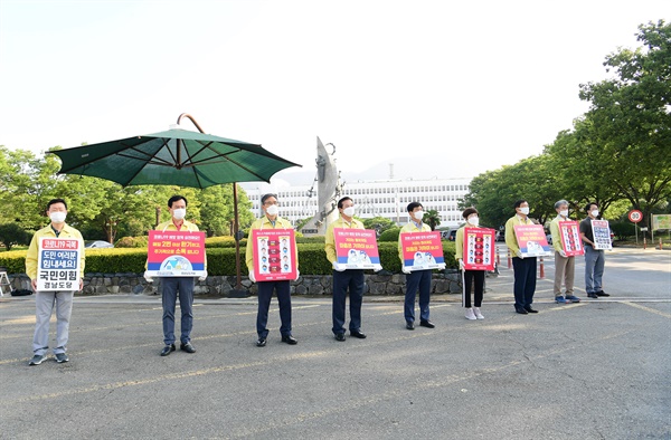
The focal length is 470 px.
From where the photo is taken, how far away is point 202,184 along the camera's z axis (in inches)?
402

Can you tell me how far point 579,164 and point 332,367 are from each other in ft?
108

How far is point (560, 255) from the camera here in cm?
933

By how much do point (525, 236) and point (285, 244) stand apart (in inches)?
177

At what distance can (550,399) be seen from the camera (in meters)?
4.01

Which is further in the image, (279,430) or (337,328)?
(337,328)

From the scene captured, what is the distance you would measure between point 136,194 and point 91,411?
1690 inches

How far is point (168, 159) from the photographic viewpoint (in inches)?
362

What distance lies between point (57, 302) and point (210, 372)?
2.26m

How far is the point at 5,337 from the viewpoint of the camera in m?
7.01

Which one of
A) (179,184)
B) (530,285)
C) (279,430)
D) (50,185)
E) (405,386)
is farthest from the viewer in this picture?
(50,185)

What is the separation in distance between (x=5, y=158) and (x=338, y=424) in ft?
135

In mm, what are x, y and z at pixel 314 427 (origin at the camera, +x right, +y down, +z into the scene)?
(-154, 1547, 3498)

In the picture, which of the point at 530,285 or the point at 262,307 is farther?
the point at 530,285

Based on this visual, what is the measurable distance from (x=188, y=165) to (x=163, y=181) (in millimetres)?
1102

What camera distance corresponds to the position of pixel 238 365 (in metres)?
5.19

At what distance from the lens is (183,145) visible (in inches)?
347

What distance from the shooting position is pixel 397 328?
278 inches

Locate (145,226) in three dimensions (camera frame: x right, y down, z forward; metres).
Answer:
(-19.13, 0.62, 47.34)

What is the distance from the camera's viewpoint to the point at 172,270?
5.93 metres

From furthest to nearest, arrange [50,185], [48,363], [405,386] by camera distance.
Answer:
[50,185]
[48,363]
[405,386]

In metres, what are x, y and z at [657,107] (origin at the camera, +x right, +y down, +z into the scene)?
(15.05, -5.26, 21.95)

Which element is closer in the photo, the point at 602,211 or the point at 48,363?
the point at 48,363
